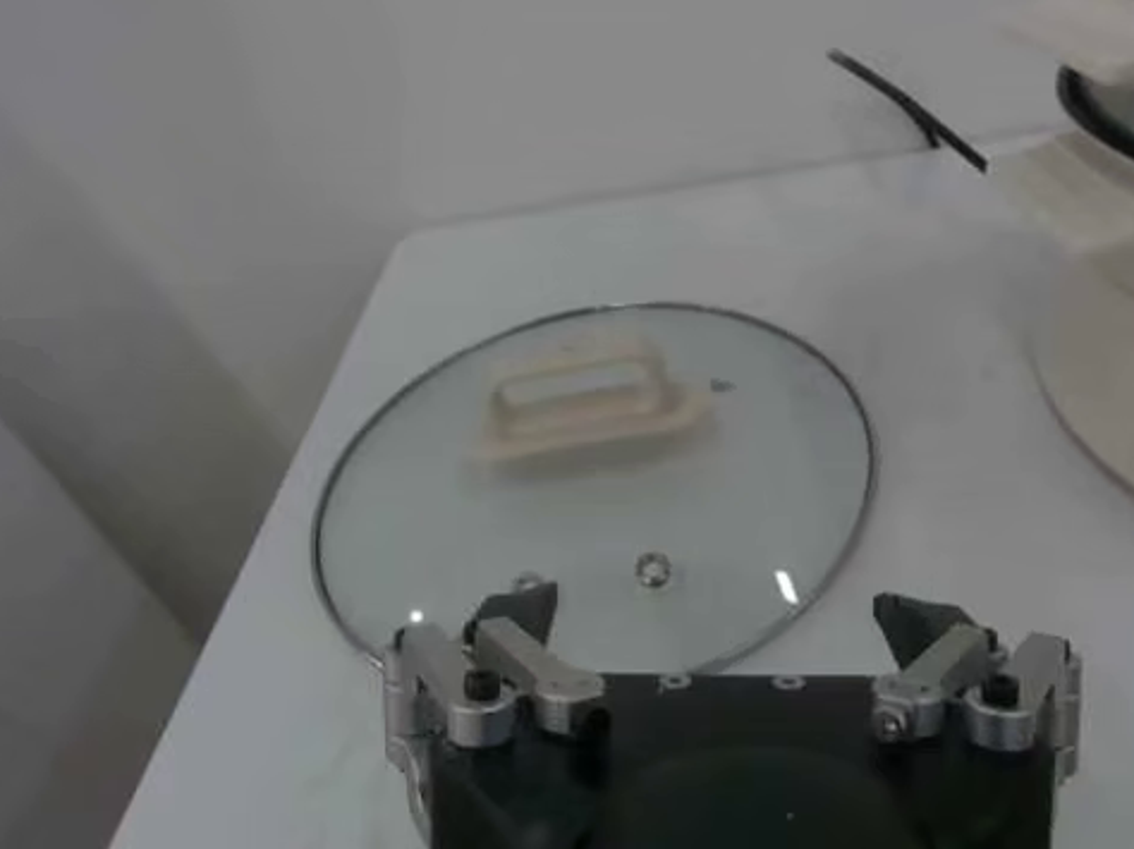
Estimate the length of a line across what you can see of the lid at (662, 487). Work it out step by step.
Actual size: about 27.6 cm
Edge pixels: (337, 469), (869, 499)
Size in the image = sqrt((869 - 337)^2 + (499 - 469)^2) = 533 px
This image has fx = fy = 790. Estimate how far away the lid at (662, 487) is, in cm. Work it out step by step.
Distance from the camera = focal length * actual size / size in the image = 790 * 27.6 / 533 = 40.9 cm
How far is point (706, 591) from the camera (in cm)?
32.6
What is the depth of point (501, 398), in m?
0.367
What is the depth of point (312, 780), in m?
0.292
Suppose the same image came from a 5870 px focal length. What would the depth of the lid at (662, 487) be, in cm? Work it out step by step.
Distance from the camera = focal length * actual size / size in the image = 5870 * 27.6 / 533 = 304.0 cm
